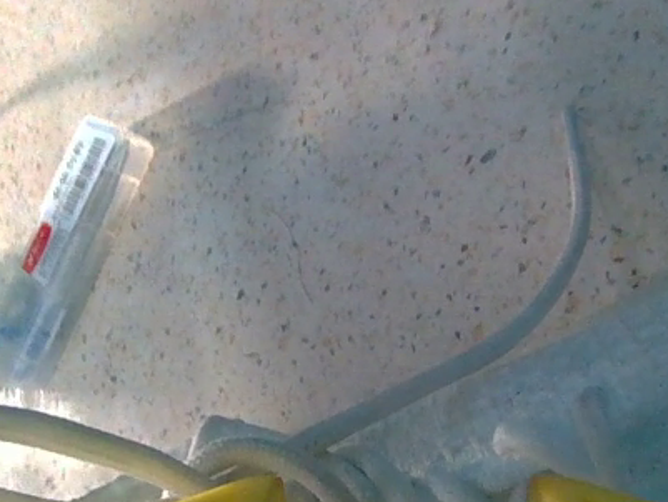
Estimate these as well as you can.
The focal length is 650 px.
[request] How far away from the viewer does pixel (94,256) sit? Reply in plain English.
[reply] Roughly 305 millimetres.
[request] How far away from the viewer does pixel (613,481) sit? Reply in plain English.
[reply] Roughly 116 millimetres.
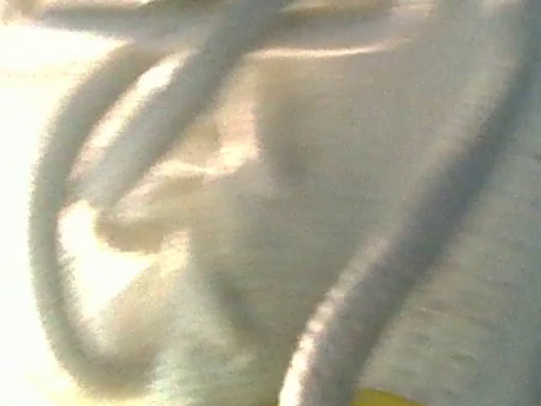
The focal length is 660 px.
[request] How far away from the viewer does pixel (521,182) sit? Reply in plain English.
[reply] Roughly 116 millimetres.
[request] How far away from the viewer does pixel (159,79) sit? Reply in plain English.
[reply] Roughly 161 millimetres.
